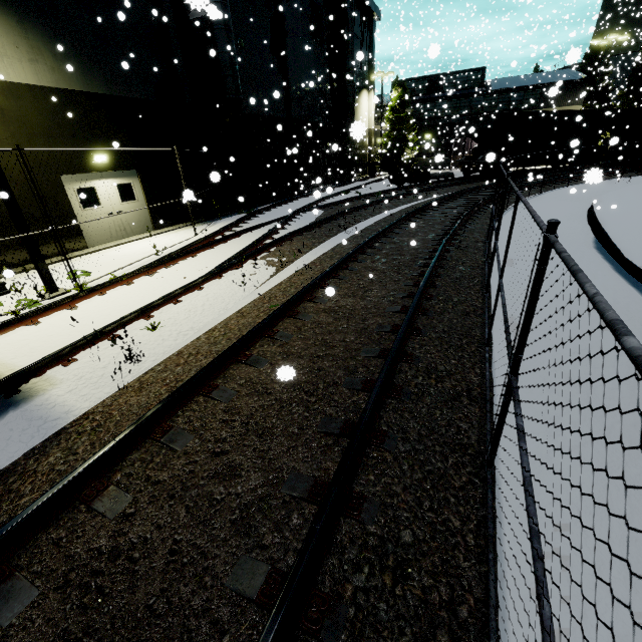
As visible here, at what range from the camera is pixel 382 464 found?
2.84 m

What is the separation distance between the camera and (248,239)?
1108 cm

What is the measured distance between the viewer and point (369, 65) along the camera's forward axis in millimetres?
35656

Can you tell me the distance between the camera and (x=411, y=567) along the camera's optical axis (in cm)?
218

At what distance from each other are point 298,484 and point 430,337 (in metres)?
2.92

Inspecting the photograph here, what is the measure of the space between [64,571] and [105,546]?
254mm

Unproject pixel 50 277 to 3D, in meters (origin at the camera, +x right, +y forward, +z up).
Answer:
(-6.13, 7.28, 0.99)

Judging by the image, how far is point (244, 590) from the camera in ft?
6.79

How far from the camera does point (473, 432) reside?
10.6ft

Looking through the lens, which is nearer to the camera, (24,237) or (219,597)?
(219,597)

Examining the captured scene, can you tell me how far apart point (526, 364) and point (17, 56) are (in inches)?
599

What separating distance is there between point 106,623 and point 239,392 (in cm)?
217

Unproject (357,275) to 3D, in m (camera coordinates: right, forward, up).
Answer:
(0.83, 7.32, 1.04)

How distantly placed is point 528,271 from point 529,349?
3.64m

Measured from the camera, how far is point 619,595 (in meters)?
2.04

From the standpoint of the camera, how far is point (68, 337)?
5379mm

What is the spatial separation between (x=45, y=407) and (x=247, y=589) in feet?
11.2

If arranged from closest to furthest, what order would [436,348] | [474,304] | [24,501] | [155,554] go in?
[155,554] < [24,501] < [436,348] < [474,304]

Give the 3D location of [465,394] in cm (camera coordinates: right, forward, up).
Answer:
(168, 371, -85)

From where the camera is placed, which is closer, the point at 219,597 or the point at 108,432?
the point at 219,597

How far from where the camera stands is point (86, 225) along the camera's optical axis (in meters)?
11.8

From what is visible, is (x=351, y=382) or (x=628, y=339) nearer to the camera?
(x=628, y=339)

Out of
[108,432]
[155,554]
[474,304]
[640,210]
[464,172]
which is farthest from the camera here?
[464,172]
